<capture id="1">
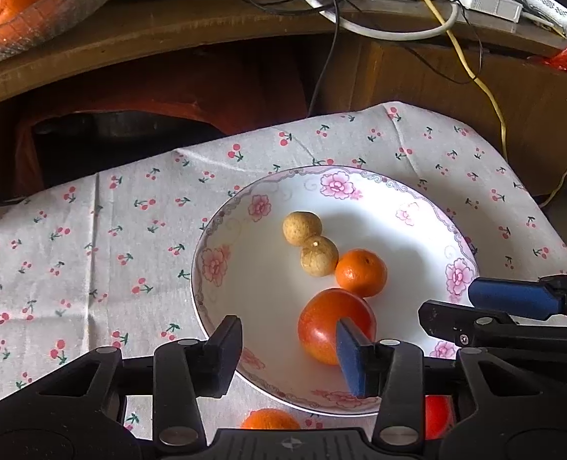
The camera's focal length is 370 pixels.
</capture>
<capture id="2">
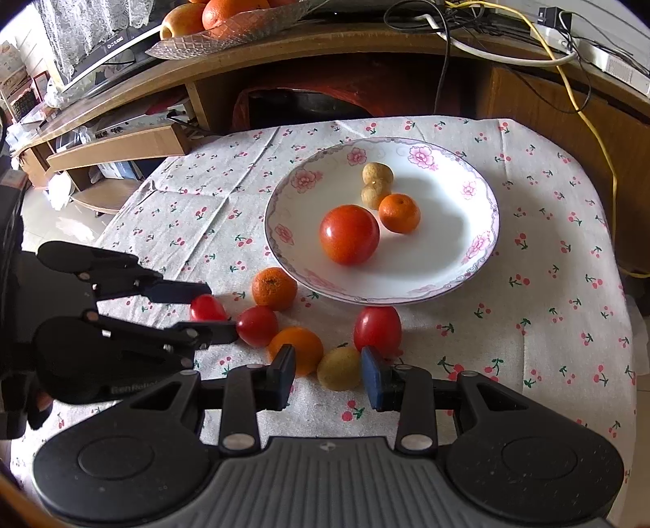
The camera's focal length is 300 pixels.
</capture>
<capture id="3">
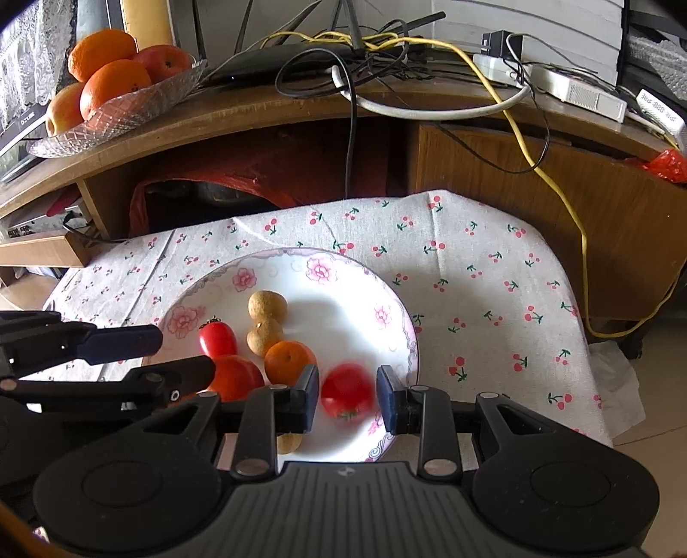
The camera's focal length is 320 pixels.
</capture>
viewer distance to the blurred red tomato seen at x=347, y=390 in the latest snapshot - 6.7in
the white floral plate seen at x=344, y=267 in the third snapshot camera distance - 9.0in
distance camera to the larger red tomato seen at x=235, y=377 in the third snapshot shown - 6.6in
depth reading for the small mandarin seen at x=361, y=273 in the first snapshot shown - 9.0in
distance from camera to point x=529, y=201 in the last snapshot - 10.6in
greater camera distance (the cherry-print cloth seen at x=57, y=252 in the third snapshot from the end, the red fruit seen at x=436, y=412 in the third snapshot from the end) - The cherry-print cloth
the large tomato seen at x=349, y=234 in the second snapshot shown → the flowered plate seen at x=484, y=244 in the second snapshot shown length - 3.7in
